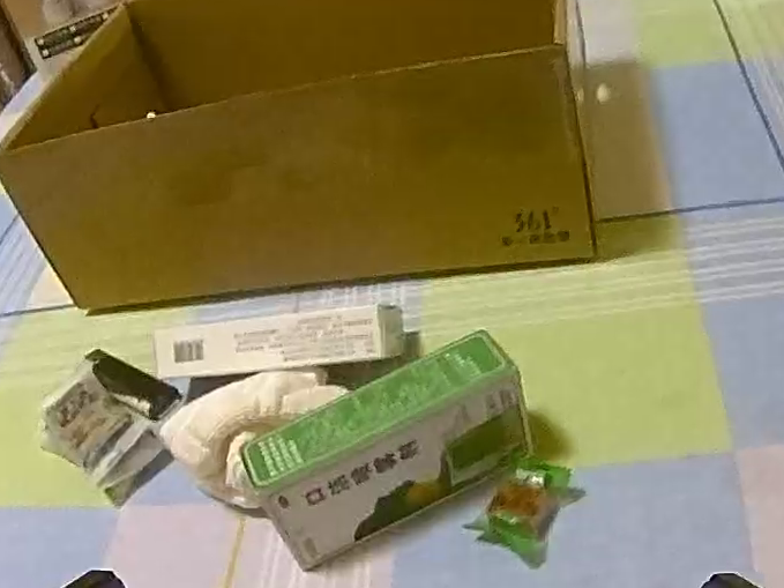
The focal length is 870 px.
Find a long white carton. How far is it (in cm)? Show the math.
Position in the image: (283, 340)
Opposite edges: (155, 358), (403, 328)
Span in the image = sqrt((403 - 155)**2 + (358 - 328)**2) = 250 px
True span ~ 13.3 cm
Distance from the camera = focal length * true span / span in the image = 870 * 13.3 / 250 = 46.3 cm
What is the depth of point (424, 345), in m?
0.45
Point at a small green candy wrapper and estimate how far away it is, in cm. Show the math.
Position in the image: (525, 505)
Opposite edges: (503, 548), (551, 464)
Span in the image = sqrt((551 - 503)**2 + (548 - 464)**2) = 97 px
True span ~ 4.0 cm
Distance from the camera = focal length * true span / span in the image = 870 * 4.0 / 97 = 35.9 cm
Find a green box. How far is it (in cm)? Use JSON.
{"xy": [393, 447], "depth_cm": 34.4}
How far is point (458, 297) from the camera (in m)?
0.47
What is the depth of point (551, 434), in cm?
39.0
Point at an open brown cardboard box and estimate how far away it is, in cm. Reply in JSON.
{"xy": [323, 176], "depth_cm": 44.3}
